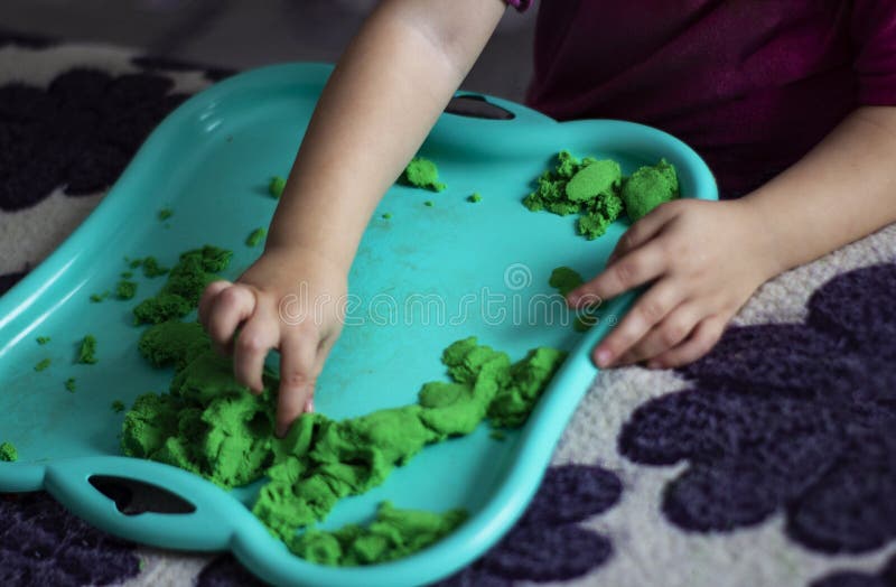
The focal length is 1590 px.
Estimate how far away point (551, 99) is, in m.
1.047
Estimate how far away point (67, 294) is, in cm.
91.9
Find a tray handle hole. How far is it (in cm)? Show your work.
Position in the image: (139, 496)
Edges: (87, 480), (195, 510)
Size in pixels = √((195 - 87)² + (510 - 480)²) = 112 px
Actual size ≈ 5.5 cm
Distance = focal length · actual size / size in pixels = 1590 · 5.5 / 112 = 78.1 cm
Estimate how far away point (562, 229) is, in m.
0.872
